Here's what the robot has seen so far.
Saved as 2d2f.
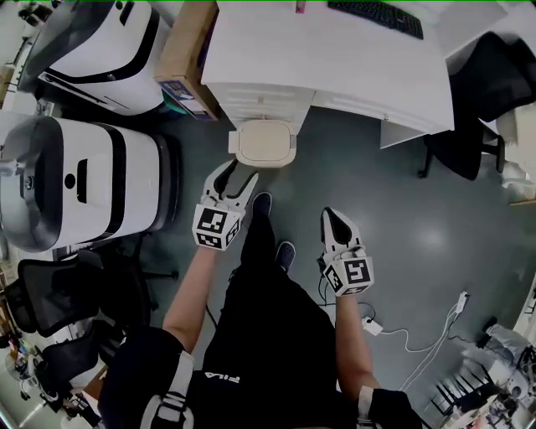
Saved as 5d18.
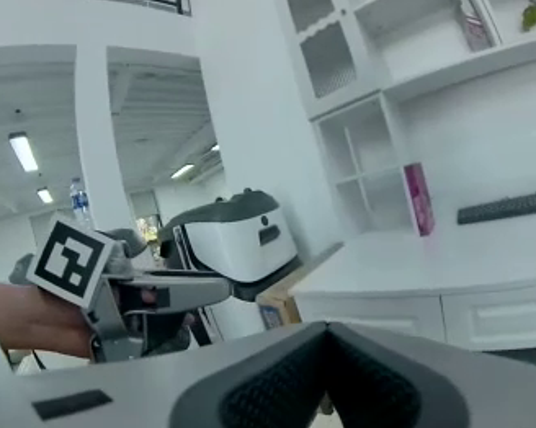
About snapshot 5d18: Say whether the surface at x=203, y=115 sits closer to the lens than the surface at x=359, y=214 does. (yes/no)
No
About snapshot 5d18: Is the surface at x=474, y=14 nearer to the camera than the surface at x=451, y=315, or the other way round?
surface at x=451, y=315
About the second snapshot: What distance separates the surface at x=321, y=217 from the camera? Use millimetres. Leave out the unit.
1456
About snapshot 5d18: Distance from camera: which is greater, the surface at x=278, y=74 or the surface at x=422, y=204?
surface at x=278, y=74
